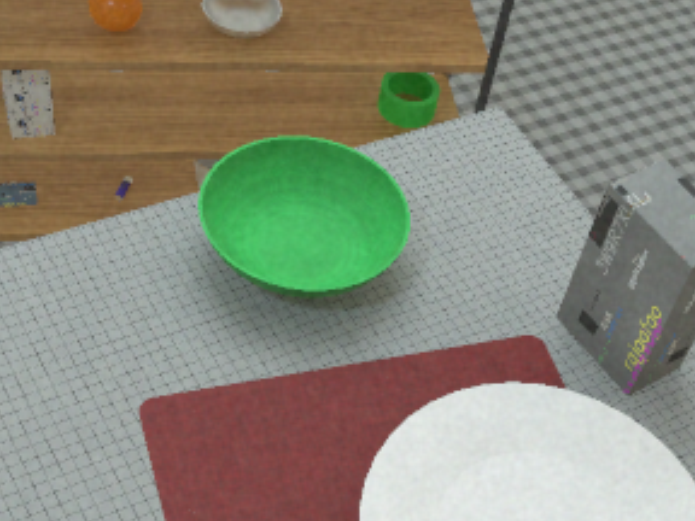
| the bowl at x=302, y=215 z distance from camera | 107 cm. |
| est. distance the bowl at x=302, y=215 to the spot at pixel x=681, y=478 | 38 cm. |
| camera depth of the spot at pixel x=155, y=237 | 104 cm. |
| point-to-point distance the spot at pixel x=524, y=399–the spot at pixel x=606, y=461 | 8 cm. |
| the spot at pixel x=307, y=119 rearward offset from the spot at pixel x=524, y=399 | 116 cm. |
| depth of the spot at pixel x=136, y=225 | 105 cm. |
